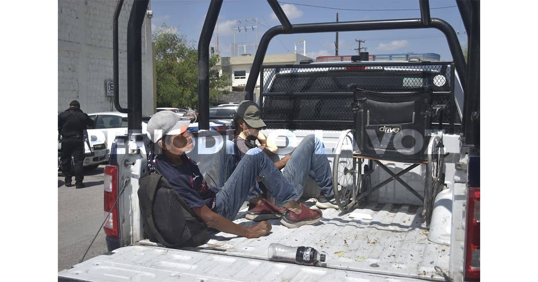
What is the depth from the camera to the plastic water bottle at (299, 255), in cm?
276.4
